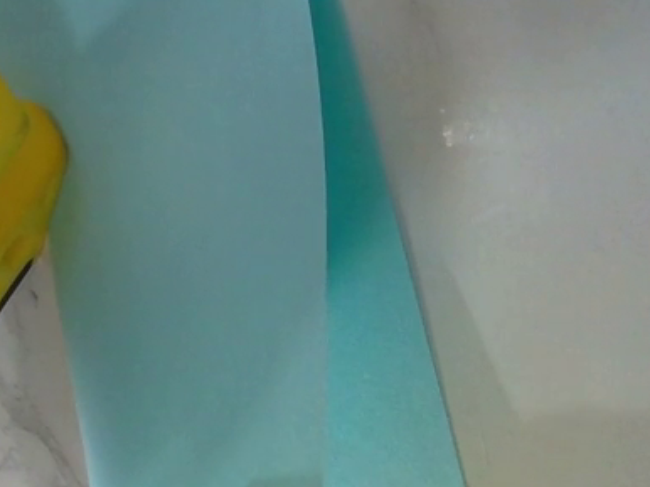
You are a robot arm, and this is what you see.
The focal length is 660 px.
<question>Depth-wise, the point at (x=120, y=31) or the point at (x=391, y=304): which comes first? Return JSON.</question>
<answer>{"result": "point at (x=391, y=304)"}</answer>
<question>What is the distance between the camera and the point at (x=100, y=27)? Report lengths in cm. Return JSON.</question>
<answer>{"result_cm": 12}</answer>
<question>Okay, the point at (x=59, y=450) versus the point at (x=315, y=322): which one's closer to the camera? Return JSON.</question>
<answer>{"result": "point at (x=315, y=322)"}</answer>
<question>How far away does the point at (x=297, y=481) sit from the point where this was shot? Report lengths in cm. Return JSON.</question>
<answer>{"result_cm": 11}</answer>
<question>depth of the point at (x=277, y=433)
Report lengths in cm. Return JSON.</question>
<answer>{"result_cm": 12}</answer>
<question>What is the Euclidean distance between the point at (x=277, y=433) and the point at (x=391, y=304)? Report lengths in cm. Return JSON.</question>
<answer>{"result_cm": 4}</answer>
